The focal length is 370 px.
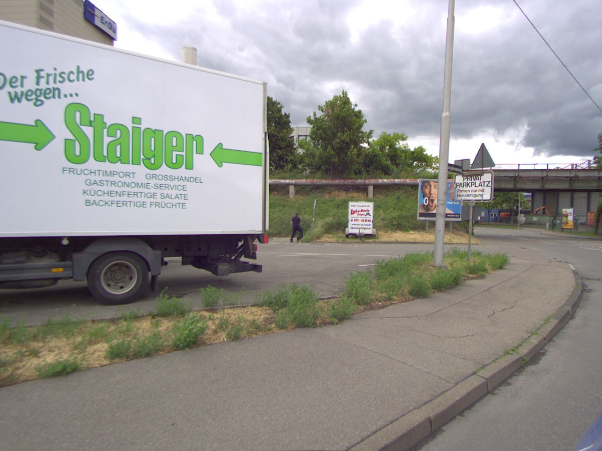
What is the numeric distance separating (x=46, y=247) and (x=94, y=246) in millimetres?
557

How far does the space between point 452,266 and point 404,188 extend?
80.5 ft

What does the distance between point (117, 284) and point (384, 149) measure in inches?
1577

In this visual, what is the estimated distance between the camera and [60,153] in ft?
16.8

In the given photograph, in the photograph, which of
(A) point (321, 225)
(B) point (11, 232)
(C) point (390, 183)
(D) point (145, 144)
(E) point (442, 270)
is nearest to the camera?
(B) point (11, 232)

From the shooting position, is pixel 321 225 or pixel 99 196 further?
pixel 321 225

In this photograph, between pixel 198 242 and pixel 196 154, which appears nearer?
pixel 196 154

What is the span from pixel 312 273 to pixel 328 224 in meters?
18.5

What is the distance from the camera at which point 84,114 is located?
207 inches

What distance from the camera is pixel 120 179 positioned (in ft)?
18.0

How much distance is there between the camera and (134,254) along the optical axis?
571 centimetres

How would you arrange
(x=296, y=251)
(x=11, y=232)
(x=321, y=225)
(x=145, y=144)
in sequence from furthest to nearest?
(x=321, y=225)
(x=296, y=251)
(x=145, y=144)
(x=11, y=232)

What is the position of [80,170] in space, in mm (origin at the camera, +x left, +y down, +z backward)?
(2992, -716, -5236)

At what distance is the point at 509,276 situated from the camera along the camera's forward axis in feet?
29.7

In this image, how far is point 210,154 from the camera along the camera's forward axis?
20.1ft

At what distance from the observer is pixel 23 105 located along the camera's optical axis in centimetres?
491

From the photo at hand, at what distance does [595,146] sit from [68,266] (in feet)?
168

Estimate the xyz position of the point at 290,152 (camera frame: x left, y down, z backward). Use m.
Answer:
(1.19, -8.50, -45.19)

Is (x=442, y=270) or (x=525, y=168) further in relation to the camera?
(x=525, y=168)

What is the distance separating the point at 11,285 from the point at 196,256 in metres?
3.18

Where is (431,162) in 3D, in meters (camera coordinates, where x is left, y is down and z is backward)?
(-16.09, -7.38, -45.03)

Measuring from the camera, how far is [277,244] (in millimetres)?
19712

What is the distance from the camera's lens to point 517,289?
295 inches
